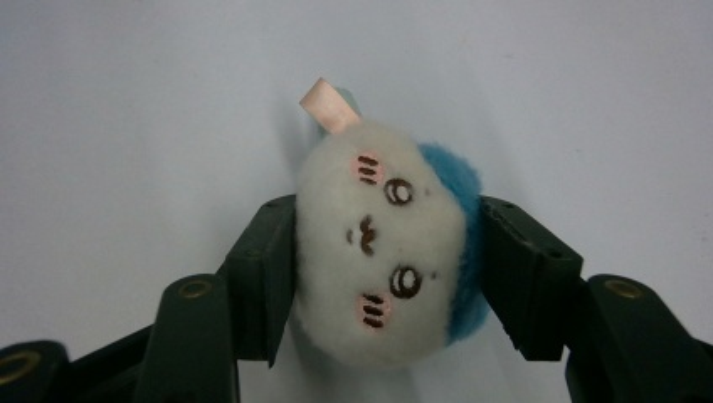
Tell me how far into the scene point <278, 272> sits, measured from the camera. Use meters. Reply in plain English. Point <278, 272> has a depth from the camera of 0.070 meters.
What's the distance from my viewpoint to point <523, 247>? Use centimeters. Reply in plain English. The range from the camera to point <523, 247> is 7.0 centimeters.
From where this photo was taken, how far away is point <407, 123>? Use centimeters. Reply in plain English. The z-distance from the camera to point <407, 123> is 13.7 centimeters.
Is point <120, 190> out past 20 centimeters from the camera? No.
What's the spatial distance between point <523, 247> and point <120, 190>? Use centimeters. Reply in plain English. distance from point <523, 247> to point <120, 190> is roughly 11.5 centimeters
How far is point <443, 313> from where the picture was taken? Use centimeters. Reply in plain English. Point <443, 313> has a depth from the camera of 7.6 centimeters.
